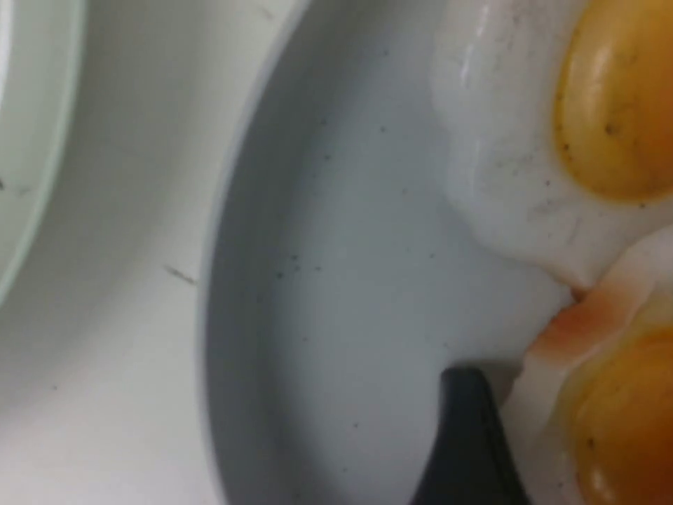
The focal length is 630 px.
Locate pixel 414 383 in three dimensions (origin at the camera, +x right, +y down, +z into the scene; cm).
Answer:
(1.4, 2.4, 11.4)

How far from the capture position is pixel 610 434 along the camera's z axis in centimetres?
10.6

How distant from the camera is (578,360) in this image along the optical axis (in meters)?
0.10

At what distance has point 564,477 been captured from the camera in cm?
10.8

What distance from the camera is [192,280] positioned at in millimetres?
108

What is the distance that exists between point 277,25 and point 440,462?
70mm

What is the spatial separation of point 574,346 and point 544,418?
0.044ft

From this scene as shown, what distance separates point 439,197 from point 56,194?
0.06 meters

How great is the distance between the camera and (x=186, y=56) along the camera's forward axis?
0.326 ft

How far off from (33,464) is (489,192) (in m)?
0.09

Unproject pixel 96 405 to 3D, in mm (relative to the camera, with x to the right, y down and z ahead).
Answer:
(-41, 26, 110)

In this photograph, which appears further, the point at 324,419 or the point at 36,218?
the point at 324,419

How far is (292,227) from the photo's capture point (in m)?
0.10

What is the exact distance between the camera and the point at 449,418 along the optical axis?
0.10 meters

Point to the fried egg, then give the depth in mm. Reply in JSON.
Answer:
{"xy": [658, 414], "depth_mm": 106}

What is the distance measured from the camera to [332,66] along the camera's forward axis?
0.10 m
